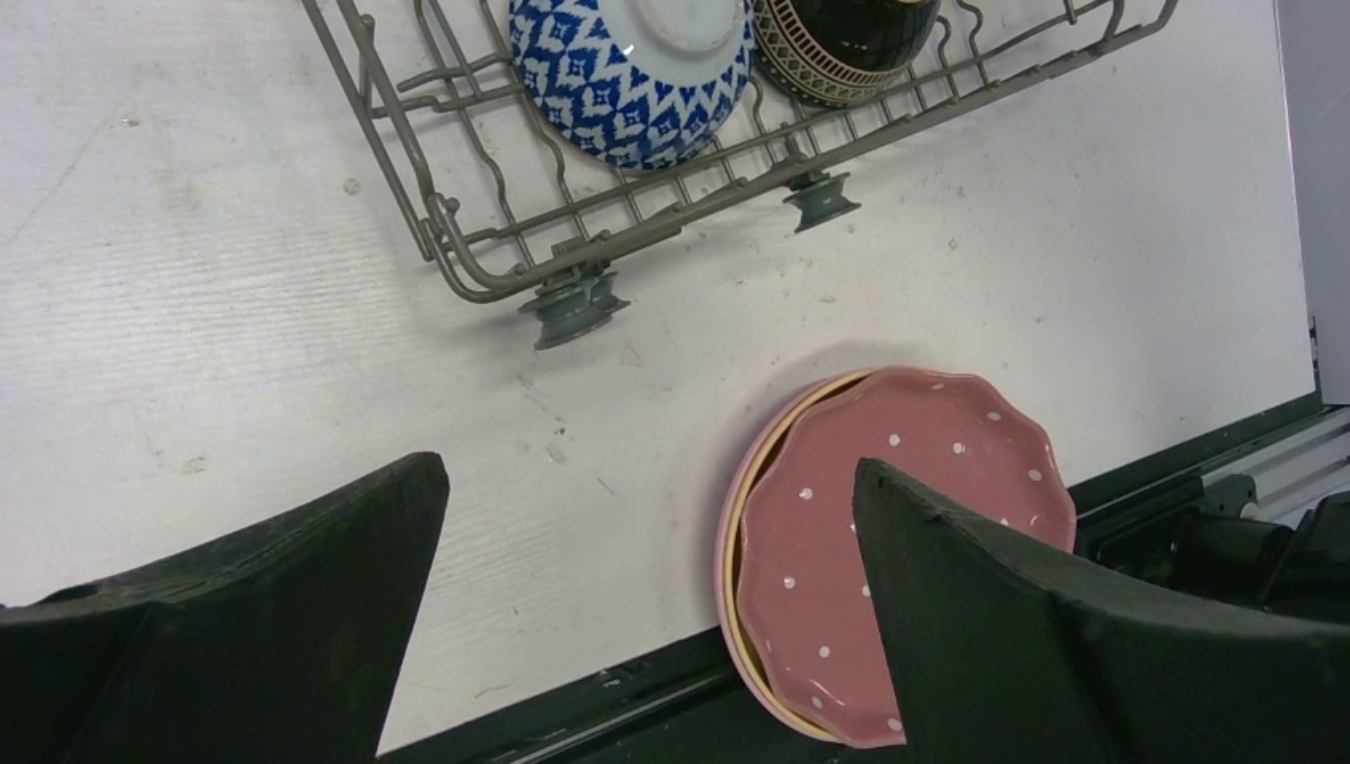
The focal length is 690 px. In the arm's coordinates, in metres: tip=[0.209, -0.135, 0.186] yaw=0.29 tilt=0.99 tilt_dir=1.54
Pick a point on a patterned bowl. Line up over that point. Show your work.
Patterned bowl: at (634, 64)
Going straight down, the gripper lands at: (492, 436)
Error right in the picture ≈ 0.044 m
Error up in the picture ≈ 0.153 m
Picture right, in the arm's axes = (cos(yaw), sin(yaw)) = (cos(0.29), sin(0.29)) = (0.958, 0.286)
Picture up, in the arm's axes = (-sin(yaw), cos(yaw)) = (-0.286, 0.958)
Move = error right × picture right + error up × picture up = 0.044 × (0.958, 0.286) + 0.153 × (-0.286, 0.958) = (-0.002, 0.159) m
Goal = tip + move = (0.209, -0.135) + (-0.002, 0.159) = (0.207, 0.024) m
Length of the move = √((-0.002)² + 0.159²) = 0.159 m
Lined up already (within 0.02 m)? 0.159 ≥ 0.02, so no
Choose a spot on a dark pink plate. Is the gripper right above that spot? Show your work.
Dark pink plate: at (925, 420)
Going straight down, the gripper lands at: (492, 436)
Error right in the picture ≈ 0.218 m
Error up in the picture ≈ 0.008 m
Picture right, in the arm's axes = (cos(yaw), sin(yaw)) = (cos(0.29), sin(0.29)) = (0.958, 0.286)
Picture up, in the arm's axes = (-sin(yaw), cos(yaw)) = (-0.286, 0.958)
Move = error right × picture right + error up × picture up = 0.218 × (0.958, 0.286) + 0.008 × (-0.286, 0.958) = (0.207, 0.070) m
Goal = tip + move = (0.209, -0.135) + (0.207, 0.070) = (0.416, -0.065) m
Length of the move = √(0.207² + 0.070²) = 0.219 m
Lined up (within 0.02 m)? 0.219 ≥ 0.02, so no
